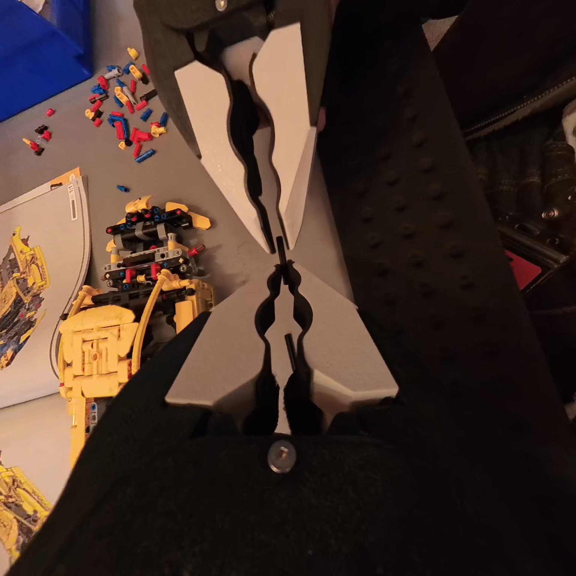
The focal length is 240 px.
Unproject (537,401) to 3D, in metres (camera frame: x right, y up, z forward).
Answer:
(0.144, -0.065, 0.140)

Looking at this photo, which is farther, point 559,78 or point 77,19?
point 77,19

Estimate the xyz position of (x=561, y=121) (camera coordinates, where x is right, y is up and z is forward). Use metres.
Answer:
(0.254, 0.155, 0.225)

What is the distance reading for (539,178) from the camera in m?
0.218

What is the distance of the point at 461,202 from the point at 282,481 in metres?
0.192

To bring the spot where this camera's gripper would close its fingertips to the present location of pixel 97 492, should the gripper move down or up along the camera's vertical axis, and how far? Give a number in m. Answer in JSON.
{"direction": "down", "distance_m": 0.055}

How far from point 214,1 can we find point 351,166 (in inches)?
4.87

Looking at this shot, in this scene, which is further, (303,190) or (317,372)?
(303,190)

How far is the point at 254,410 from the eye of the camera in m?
0.199

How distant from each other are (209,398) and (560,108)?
14.76 inches

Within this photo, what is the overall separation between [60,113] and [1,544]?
19.42 inches

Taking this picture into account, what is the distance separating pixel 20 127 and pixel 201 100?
408mm

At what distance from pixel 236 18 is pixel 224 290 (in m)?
0.176

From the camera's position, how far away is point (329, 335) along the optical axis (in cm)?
8.4

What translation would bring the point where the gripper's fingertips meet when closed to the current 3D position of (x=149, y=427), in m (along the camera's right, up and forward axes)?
(-0.033, -0.048, -0.095)

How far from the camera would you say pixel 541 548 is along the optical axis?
0.132 meters

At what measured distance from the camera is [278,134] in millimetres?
122

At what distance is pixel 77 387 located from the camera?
17.1 centimetres

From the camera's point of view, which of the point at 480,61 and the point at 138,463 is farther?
the point at 480,61

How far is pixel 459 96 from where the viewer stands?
0.716 ft

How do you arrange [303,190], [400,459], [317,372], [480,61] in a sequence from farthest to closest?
[480,61]
[303,190]
[317,372]
[400,459]

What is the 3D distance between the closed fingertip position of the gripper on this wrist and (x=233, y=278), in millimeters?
91

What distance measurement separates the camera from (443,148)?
0.558 feet

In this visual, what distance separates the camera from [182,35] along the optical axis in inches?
4.55

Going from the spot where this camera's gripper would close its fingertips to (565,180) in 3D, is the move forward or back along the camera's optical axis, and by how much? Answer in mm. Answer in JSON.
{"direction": "forward", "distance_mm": 47}

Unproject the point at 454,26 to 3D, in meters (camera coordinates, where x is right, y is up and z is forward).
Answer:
(0.138, 0.216, 0.200)

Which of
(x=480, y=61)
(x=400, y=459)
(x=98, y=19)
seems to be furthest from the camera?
(x=98, y=19)
